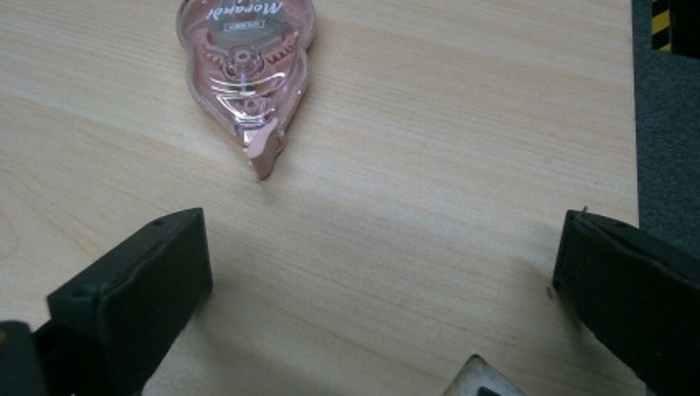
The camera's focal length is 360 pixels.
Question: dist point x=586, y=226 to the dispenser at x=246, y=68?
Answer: roughly 10.8cm

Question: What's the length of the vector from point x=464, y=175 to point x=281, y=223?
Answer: roughly 6.0cm

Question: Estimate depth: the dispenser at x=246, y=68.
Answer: roughly 12.0cm

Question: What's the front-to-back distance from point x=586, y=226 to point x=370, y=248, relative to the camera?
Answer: roughly 2.9cm

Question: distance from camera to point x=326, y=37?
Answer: roughly 14.6cm

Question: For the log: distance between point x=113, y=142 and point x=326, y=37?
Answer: roughly 8.8cm

